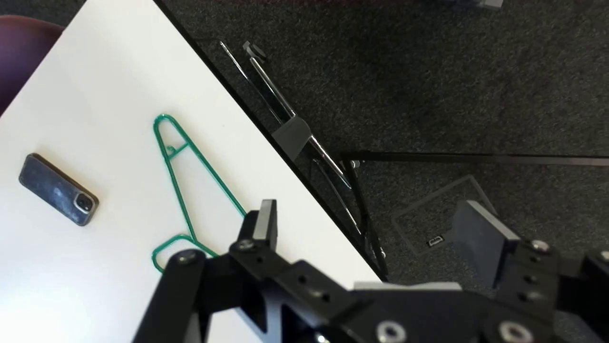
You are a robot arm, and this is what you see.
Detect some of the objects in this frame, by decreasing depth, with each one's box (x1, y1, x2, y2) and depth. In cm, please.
black smartphone: [19, 153, 98, 226]; 60.3 cm
dark red chair: [0, 15, 63, 115]; 54.4 cm

